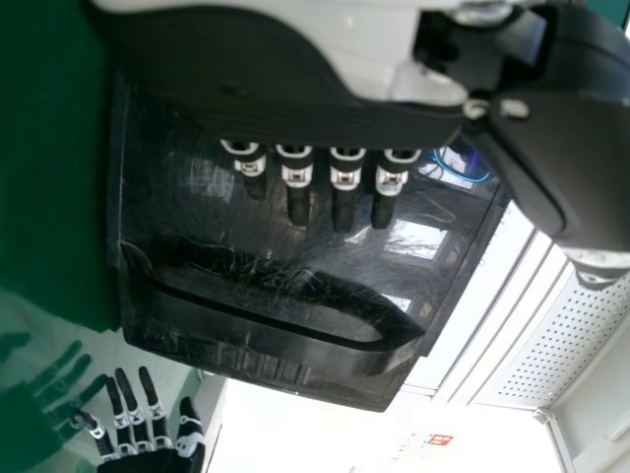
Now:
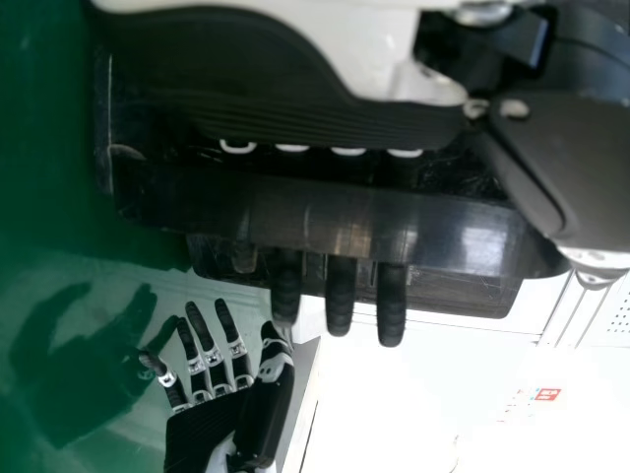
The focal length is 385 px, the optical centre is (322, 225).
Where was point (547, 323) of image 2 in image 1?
[443, 382]
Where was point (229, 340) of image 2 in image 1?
[150, 403]
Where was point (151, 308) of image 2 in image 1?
[84, 366]
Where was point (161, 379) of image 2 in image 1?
[92, 432]
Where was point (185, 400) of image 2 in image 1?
[112, 450]
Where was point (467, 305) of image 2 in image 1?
[351, 398]
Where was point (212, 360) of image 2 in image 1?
[135, 418]
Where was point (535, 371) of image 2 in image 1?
[429, 419]
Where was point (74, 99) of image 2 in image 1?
[30, 226]
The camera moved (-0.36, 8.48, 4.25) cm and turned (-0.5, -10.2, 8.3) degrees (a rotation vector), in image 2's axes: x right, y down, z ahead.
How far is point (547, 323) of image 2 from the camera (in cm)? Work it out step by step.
In image 1: (443, 382)
Lens distortion: too large to triangulate
Depth by eye ≈ 61.6 cm
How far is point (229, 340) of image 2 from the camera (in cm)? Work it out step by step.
In image 1: (150, 403)
Lens distortion: too large to triangulate
Depth by eye ≈ 29.2 cm
